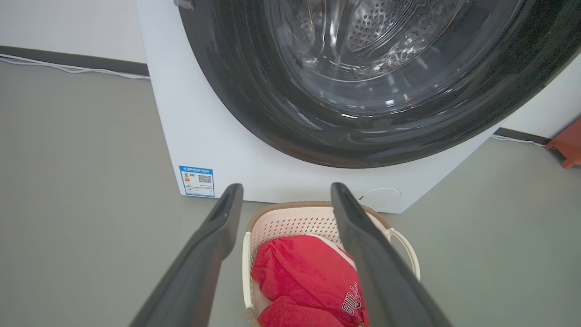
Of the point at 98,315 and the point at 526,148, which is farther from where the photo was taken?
the point at 526,148

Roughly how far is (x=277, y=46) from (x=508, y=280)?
83.1 cm

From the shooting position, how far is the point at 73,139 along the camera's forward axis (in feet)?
1.961

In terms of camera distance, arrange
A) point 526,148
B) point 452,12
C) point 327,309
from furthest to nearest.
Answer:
point 526,148 > point 327,309 > point 452,12

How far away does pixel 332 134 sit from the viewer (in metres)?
0.368

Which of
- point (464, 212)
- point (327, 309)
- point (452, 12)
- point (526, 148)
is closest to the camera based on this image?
point (452, 12)

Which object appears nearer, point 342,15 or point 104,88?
point 342,15

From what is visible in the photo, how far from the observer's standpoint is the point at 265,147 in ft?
1.339

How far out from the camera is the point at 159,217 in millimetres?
503

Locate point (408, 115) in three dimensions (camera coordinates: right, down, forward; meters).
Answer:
(0.191, -0.065, 0.352)

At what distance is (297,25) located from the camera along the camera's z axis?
0.289 meters

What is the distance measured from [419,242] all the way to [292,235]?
369 millimetres

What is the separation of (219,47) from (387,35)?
0.236m

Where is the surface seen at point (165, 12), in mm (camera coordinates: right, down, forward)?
(-135, -158, 238)

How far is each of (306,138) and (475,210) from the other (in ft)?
2.323

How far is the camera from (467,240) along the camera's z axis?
627 millimetres

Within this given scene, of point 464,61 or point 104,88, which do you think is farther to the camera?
point 104,88

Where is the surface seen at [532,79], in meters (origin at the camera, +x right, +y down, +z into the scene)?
(0.336, -0.106, 0.286)

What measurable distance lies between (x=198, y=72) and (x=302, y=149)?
19.5 centimetres

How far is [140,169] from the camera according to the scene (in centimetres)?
57.6

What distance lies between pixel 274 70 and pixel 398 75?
19.8cm

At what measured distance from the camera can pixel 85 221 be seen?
0.467m

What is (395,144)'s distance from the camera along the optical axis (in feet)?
1.240
